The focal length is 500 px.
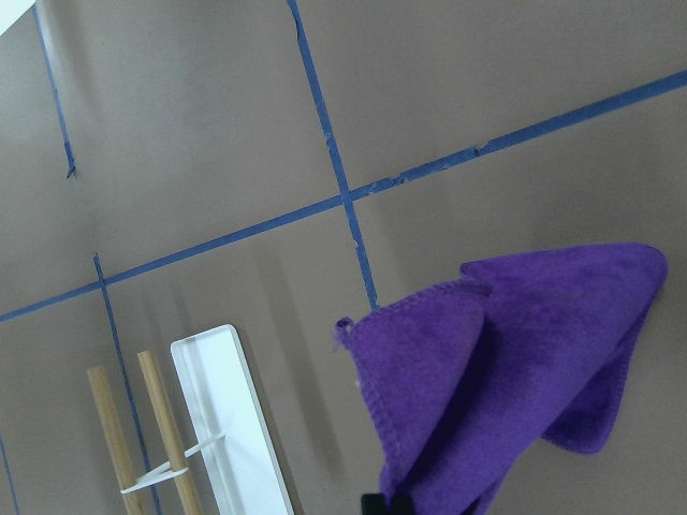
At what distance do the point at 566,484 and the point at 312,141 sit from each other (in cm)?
37.1

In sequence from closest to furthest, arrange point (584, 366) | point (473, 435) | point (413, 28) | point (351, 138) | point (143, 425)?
point (473, 435), point (584, 366), point (413, 28), point (351, 138), point (143, 425)

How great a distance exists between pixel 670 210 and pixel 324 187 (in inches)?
11.18

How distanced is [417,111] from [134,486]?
0.44 meters

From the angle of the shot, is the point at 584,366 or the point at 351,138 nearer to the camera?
the point at 584,366

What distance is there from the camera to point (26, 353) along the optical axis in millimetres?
806

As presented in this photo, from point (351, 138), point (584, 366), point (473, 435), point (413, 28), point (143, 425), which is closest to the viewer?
point (473, 435)

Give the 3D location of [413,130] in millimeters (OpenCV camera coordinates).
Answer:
(60, -109, 430)

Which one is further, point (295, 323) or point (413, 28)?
point (295, 323)

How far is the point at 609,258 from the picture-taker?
32.7 centimetres

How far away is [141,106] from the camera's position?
0.60 m

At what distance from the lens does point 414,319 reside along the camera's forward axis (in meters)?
0.25

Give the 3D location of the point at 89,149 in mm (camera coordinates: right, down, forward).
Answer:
(-341, -142, 662)

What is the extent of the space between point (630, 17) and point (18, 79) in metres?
0.79

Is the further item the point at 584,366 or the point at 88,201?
the point at 88,201

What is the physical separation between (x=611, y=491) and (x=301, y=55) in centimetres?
46.0

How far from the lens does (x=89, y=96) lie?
65.0cm

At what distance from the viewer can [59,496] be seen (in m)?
0.80

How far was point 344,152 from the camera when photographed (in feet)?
1.53

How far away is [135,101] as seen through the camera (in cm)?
60.5

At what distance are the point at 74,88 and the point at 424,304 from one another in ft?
2.04

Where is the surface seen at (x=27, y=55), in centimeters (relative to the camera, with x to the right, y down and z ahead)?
(-45.7, -28.9, 71.1)

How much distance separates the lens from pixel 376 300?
0.47 metres
